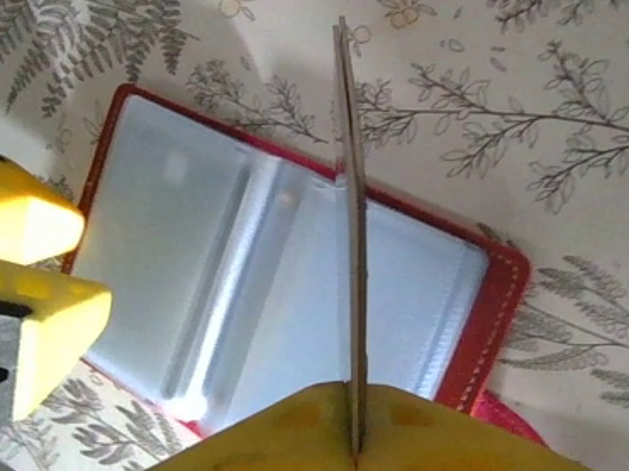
[request] The surface at x=26, y=83 or the surface at x=390, y=378: which one is farther away from the camera?
[reply] The surface at x=26, y=83
[request] Work out how far the surface at x=41, y=2 is from the surface at x=168, y=263. In metres, please.
[reply] 0.128 m
[request] Give an estimate of the distance between the surface at x=429, y=56 and the surface at x=27, y=341. In metres, please.
[reply] 0.136 m
[request] Say how far the surface at x=390, y=378 is from the surface at x=390, y=454. In metres, please.
[reply] 0.126 m
[request] hey which is further back, the surface at x=168, y=263 or the surface at x=41, y=2
[reply] The surface at x=41, y=2
